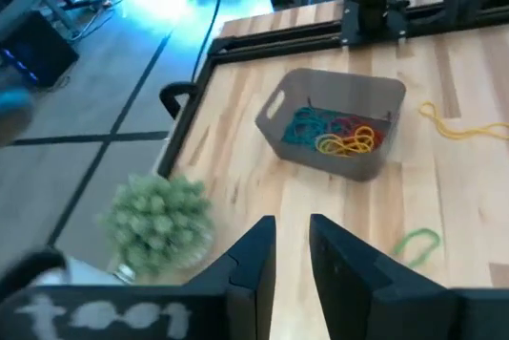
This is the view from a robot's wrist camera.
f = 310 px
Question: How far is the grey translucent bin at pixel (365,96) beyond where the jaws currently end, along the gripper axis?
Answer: The grey translucent bin at pixel (365,96): 406 millimeters.

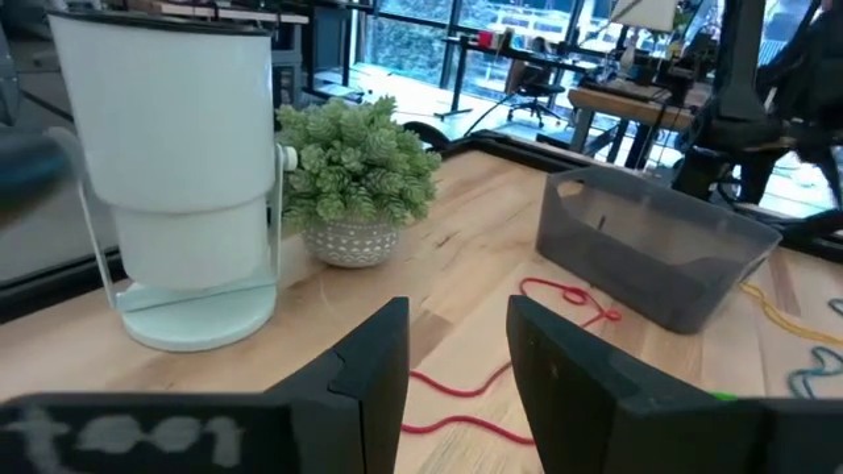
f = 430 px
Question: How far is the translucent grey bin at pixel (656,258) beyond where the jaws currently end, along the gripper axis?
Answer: The translucent grey bin at pixel (656,258): 247 millimeters.

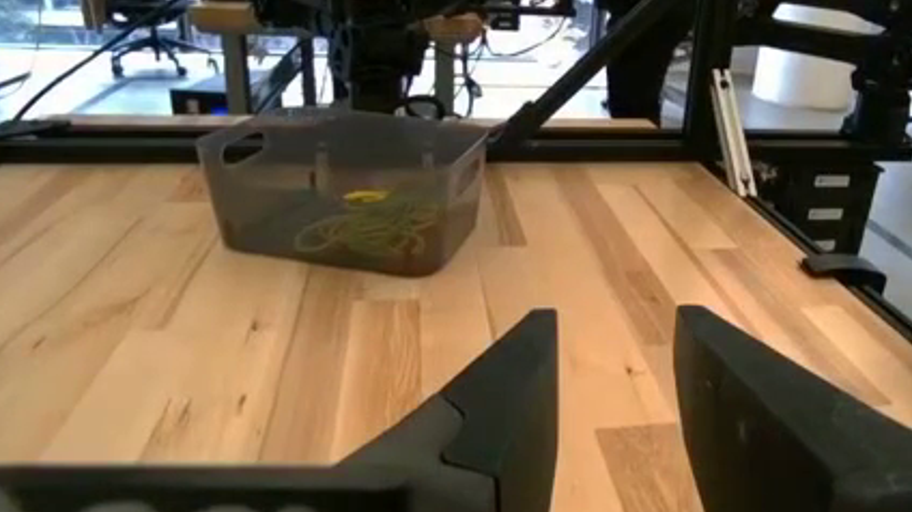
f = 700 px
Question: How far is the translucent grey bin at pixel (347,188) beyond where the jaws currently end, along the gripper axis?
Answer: The translucent grey bin at pixel (347,188): 369 millimeters.

